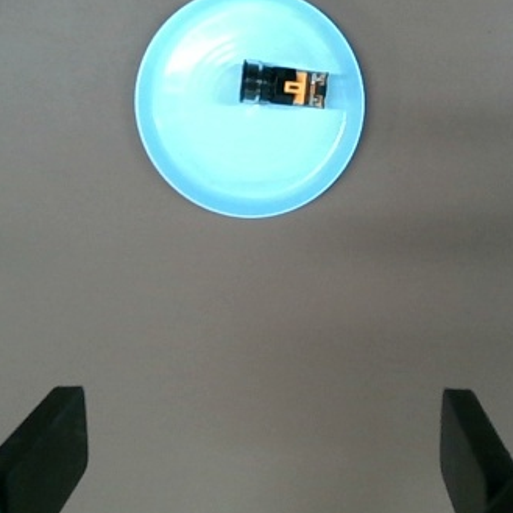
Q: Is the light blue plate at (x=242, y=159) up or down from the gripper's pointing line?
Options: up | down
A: up
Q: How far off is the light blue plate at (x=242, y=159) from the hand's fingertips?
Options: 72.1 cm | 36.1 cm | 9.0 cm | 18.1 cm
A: 36.1 cm
